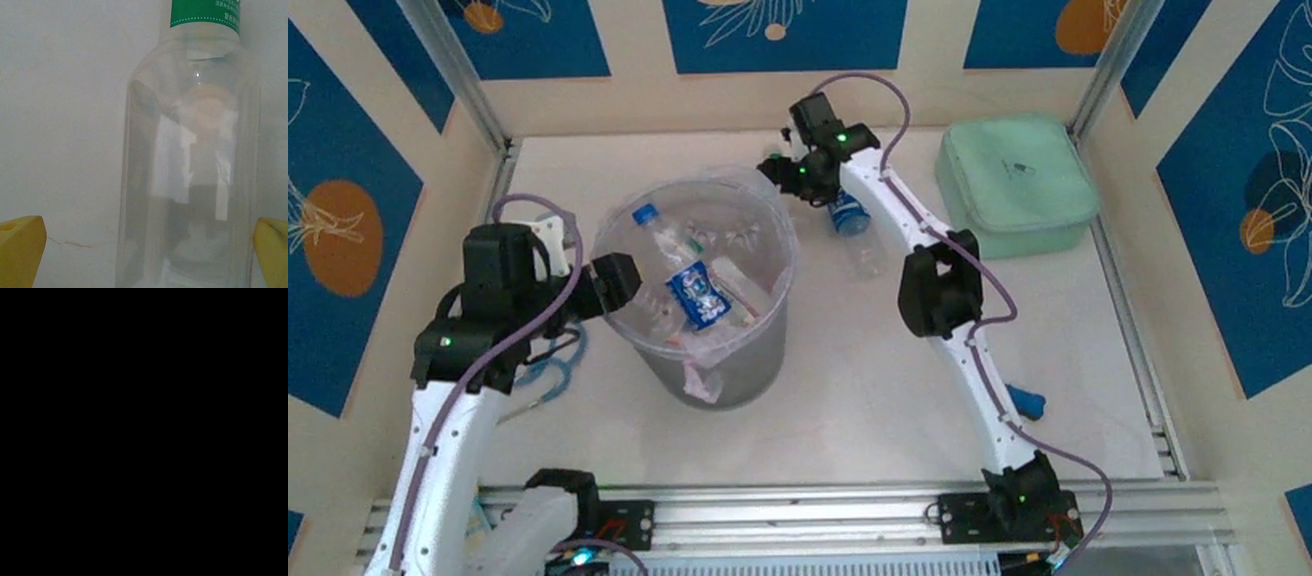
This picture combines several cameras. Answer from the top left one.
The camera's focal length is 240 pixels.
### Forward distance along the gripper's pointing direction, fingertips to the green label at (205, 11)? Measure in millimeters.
51 millimeters.

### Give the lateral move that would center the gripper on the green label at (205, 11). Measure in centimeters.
Right by 2.4 centimeters.

